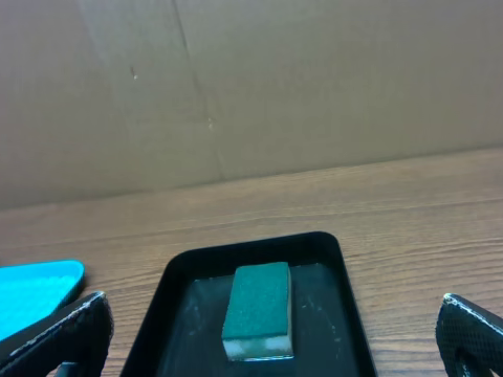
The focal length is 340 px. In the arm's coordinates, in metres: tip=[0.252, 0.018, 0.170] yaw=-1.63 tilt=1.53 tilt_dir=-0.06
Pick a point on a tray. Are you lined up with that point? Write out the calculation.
Tray: pixel (176, 350)
Where the gripper would land if lowered straight down: below the picture
Gap right in the picture ≈ -0.124 m
Gap up in the picture ≈ 0.144 m
Picture right, in the arm's axes = (cos(yaw), sin(yaw)) = (cos(-1.63), sin(-1.63)) = (-0.059, -0.998)
Picture up, in the arm's axes = (-sin(yaw), cos(yaw)) = (0.998, -0.059)
Move = gap right * picture right + gap up * picture up = -0.124 * (-0.059, -0.998) + 0.144 * (0.998, -0.059) = (0.151, 0.115) m
Goal = tip + move = (0.252, 0.018) + (0.151, 0.115) = (0.403, 0.133) m
Length of the move = sqrt(0.151^2 + 0.115^2) = 0.190 m
Lined up (within 0.02 m)? 0.190 >= 0.02, so no
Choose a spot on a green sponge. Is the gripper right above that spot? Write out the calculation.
Green sponge: pixel (258, 324)
Where the gripper would land if lowered straight down: below the picture
Gap right in the picture ≈ -0.039 m
Gap up in the picture ≈ 0.135 m
Picture right, in the arm's axes = (cos(yaw), sin(yaw)) = (cos(-1.63), sin(-1.63)) = (-0.059, -0.998)
Picture up, in the arm's axes = (-sin(yaw), cos(yaw)) = (0.998, -0.059)
Move = gap right * picture right + gap up * picture up = -0.039 * (-0.059, -0.998) + 0.135 * (0.998, -0.059) = (0.137, 0.031) m
Goal = tip + move = (0.252, 0.018) + (0.137, 0.031) = (0.389, 0.049) m
Length of the move = sqrt(0.137^2 + 0.031^2) = 0.140 m
Lined up (within 0.02 m)? 0.140 >= 0.02, so no
